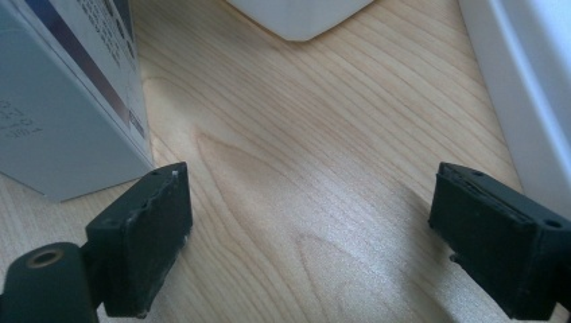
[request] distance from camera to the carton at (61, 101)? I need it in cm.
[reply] 7.2 centimeters
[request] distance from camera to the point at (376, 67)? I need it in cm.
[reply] 13.6 centimeters
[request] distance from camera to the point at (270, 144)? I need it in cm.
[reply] 11.7 centimeters
